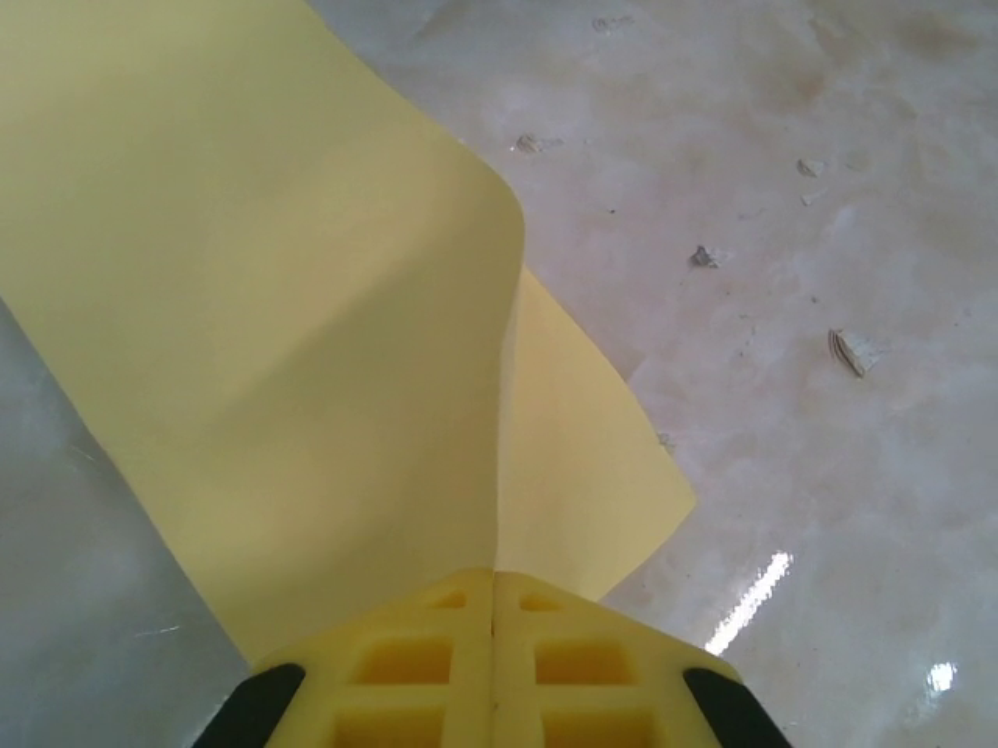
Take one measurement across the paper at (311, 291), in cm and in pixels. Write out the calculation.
Physical size ≈ 10.2 cm
Edges: (95, 435), (492, 173)
Apparent size = √((492 - 95)² + (435 - 173)²) = 476 px
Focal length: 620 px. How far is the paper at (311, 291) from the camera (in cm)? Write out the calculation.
Distance from the camera = focal length × physical size / apparent size = 620 × 10.2 / 476 = 13.3 cm
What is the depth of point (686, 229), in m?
0.16
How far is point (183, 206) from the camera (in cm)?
13.0
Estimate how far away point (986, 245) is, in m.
0.18
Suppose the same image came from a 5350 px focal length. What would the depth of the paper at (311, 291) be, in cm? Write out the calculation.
Distance from the camera = focal length × physical size / apparent size = 5350 × 10.2 / 476 = 114.6 cm
